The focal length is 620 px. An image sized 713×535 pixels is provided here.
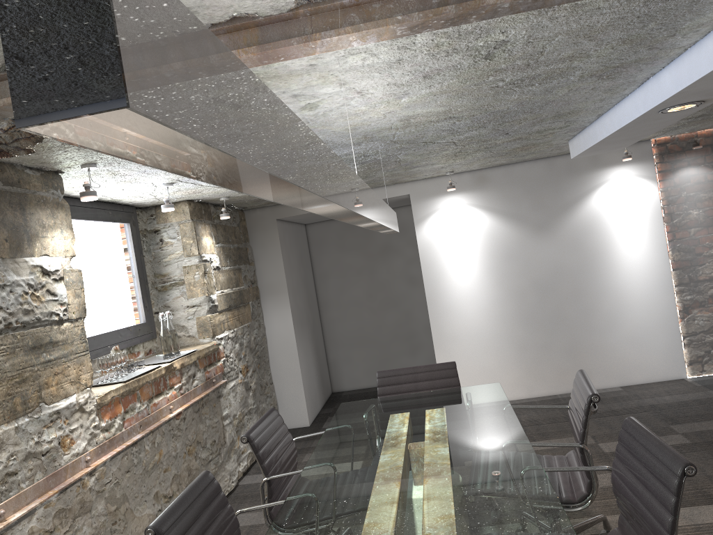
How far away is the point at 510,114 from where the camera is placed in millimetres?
3315

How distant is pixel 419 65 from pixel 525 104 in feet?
3.73

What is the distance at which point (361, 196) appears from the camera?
1.66 metres

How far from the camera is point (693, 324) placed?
204 inches

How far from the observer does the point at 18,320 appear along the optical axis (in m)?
2.50

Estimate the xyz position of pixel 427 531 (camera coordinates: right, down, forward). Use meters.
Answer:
(0.21, 0.76, 1.78)

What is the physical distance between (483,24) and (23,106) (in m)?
1.71

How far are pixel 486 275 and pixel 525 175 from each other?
38.2 inches

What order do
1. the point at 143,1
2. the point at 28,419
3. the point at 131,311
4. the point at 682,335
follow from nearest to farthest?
the point at 143,1, the point at 28,419, the point at 131,311, the point at 682,335

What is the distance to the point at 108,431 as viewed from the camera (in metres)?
3.01

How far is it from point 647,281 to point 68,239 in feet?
15.6

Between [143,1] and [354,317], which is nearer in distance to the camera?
[143,1]

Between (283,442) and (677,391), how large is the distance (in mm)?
3714

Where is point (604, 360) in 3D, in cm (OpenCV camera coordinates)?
(225, 84, 559)

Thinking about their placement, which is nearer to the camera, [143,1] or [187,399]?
[143,1]

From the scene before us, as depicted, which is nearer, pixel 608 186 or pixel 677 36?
pixel 677 36

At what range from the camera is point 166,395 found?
3.68 metres

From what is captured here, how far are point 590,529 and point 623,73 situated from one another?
220 cm

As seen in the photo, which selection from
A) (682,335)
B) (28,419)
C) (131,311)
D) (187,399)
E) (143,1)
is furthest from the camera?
(682,335)

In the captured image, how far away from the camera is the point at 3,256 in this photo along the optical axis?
2.49 metres

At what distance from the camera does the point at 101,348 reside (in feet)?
12.3

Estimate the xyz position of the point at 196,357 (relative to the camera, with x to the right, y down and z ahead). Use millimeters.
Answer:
(-1079, 604, 4169)

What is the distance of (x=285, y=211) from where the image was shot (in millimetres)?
5894
